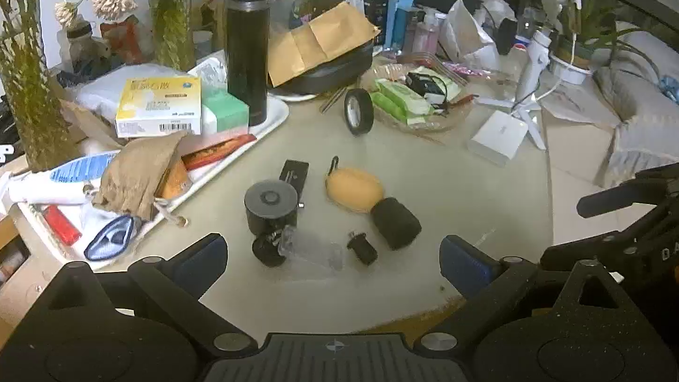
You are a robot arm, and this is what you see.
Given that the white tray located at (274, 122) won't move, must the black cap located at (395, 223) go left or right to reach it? left
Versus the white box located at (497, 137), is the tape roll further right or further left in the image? left
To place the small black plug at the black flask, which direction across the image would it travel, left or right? left
